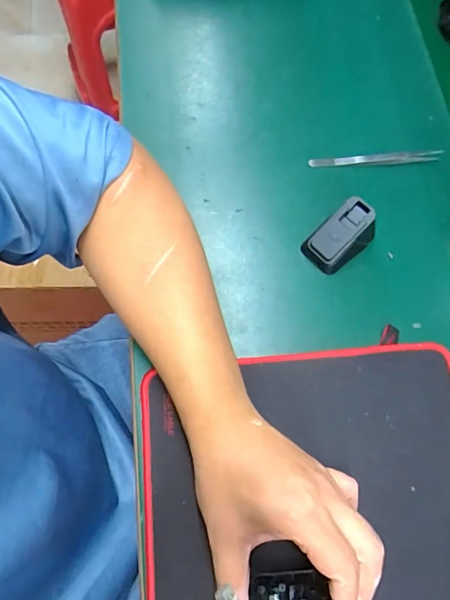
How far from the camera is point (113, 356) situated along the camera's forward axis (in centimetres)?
52.0

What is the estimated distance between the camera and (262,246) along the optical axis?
42.0 centimetres

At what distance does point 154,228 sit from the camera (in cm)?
33.1

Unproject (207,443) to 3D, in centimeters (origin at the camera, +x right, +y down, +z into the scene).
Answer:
(-1.2, 9.8, 29.6)

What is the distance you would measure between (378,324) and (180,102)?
0.306 m

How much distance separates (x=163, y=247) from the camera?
329mm

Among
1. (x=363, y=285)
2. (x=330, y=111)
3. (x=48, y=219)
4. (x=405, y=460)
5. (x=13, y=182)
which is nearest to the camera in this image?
(x=13, y=182)

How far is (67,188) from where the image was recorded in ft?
0.995

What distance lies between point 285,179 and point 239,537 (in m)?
0.325

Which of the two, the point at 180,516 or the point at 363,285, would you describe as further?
the point at 363,285

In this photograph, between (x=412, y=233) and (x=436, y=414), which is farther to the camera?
(x=412, y=233)

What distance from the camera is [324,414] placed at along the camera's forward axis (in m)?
0.356

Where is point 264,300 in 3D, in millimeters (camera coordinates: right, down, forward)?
(36, 0, 398)

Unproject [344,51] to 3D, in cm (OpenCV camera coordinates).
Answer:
(13.4, -27.7, 49.2)

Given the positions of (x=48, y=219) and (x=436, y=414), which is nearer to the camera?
(x=48, y=219)

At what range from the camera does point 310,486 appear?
272 millimetres

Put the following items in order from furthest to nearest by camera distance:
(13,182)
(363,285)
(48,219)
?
1. (363,285)
2. (48,219)
3. (13,182)

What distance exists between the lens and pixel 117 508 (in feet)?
1.353

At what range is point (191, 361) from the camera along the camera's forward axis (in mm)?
317

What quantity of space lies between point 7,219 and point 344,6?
458 mm

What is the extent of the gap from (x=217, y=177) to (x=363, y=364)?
0.234 meters

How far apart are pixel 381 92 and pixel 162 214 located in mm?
296

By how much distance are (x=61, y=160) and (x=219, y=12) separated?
1.108 feet
